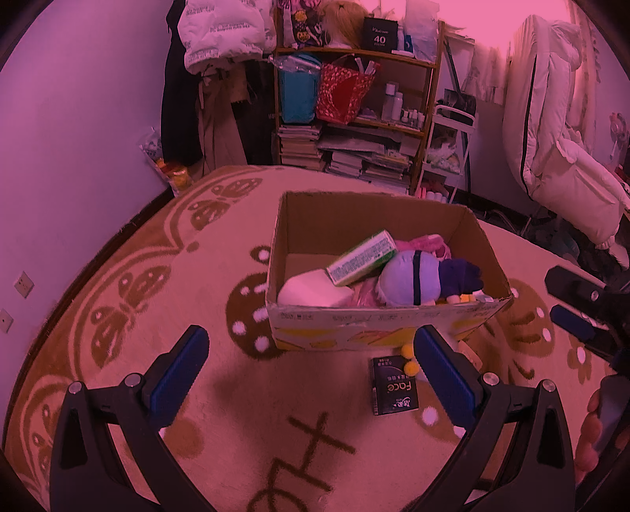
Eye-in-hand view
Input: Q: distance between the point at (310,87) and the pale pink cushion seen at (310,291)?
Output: Just about 928 millimeters.
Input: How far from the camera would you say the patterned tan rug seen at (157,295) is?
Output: 294 millimeters from the camera.
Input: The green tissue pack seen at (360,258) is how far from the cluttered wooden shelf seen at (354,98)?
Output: It comes to 854 millimeters.
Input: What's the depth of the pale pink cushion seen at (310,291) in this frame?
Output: Looks like 231 millimeters.
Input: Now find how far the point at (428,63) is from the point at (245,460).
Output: Around 1197 millimeters, point to point.
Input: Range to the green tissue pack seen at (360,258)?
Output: Roughly 243 millimeters.
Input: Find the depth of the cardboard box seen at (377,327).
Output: Estimated at 203 millimeters.
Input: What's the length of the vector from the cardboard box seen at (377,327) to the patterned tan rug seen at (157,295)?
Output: The distance is about 293 millimeters.
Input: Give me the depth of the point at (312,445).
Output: Around 188 millimeters.
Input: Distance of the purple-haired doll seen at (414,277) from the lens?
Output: Approximately 209 millimeters.
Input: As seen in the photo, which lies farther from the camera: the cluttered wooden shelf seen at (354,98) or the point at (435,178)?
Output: The point at (435,178).
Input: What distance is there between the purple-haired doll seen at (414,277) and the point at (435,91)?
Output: 952 millimeters
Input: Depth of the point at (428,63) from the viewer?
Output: I'd say 643 millimeters.
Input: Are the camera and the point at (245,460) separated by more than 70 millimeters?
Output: yes
